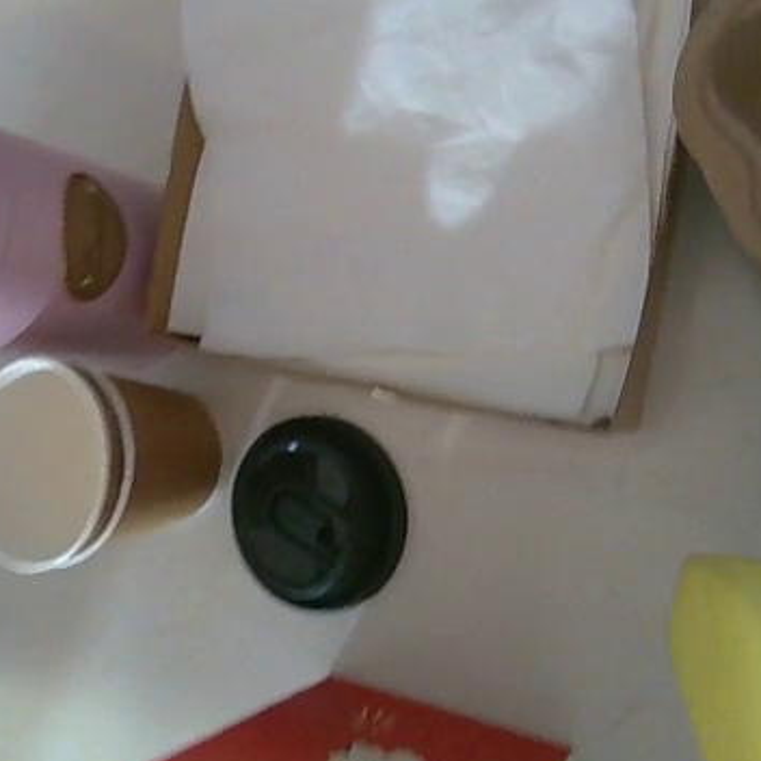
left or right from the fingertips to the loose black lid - right
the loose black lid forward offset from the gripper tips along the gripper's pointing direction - 0.222 m
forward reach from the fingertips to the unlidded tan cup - 0.204 m
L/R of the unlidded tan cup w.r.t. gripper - left
